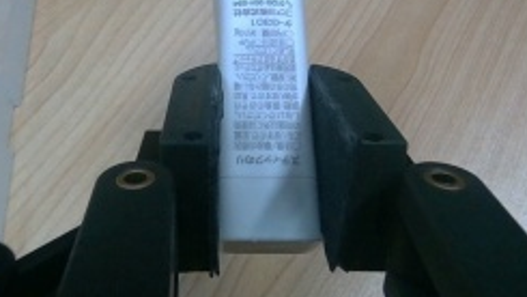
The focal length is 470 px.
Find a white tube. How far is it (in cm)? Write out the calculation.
Position in the image: (259, 35)
Opposite edges: (218, 67), (306, 62)
Span in the image = sqrt((306 - 218)^2 + (67 - 62)^2) = 88 px
Physical span: about 1.9 cm
Distance from the camera = focal length * physical span / span in the image = 470 * 1.9 / 88 = 10.1 cm
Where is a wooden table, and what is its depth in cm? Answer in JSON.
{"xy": [517, 35], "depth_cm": 19.3}
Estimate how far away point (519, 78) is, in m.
0.18
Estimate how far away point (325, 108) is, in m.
0.09
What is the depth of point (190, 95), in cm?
9.2
